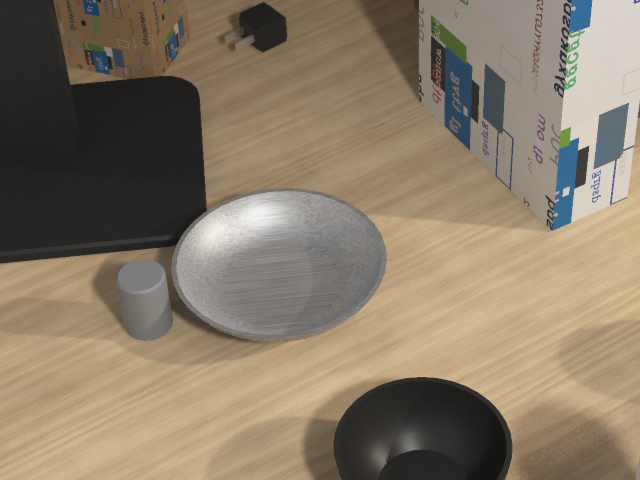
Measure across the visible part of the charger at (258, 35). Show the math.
True size ≈ 3.3 cm
Edge pixels: (245, 10), (266, 50)
Apparent size = sqrt((266 - 245)^2 + (50 - 10)^2) = 45 px
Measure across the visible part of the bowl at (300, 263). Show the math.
True size ≈ 12.8 cm
Edge pixels: (171, 271), (386, 259)
Apparent size = sqrt((386 - 171)^2 + (271 - 259)^2) = 215 px
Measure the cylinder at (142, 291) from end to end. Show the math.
True size ≈ 4.8 cm
Edge pixels: (137, 260), (152, 339)
Apparent size = sqrt((152 - 137)^2 + (339 - 260)^2) = 80 px
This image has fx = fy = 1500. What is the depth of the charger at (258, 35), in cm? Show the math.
Distance = focal length * true size / apparent size = 1500 * 3.3 / 45 = 110.0 cm
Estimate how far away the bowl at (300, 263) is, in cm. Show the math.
Distance = focal length * true size / apparent size = 1500 * 12.8 / 215 = 89.3 cm
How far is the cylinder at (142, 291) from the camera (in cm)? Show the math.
Distance = focal length * true size / apparent size = 1500 * 4.8 / 80 = 90.0 cm
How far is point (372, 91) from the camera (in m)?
1.05
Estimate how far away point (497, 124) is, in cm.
94.7
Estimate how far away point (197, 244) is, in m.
0.92
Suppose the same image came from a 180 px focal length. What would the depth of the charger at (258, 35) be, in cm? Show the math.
Distance = focal length * true size / apparent size = 180 * 3.3 / 45 = 13.2 cm
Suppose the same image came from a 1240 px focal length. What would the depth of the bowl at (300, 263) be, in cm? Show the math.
Distance = focal length * true size / apparent size = 1240 * 12.8 / 215 = 73.8 cm
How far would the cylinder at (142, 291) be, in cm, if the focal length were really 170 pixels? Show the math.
Distance = focal length * true size / apparent size = 170 * 4.8 / 80 = 10.2 cm
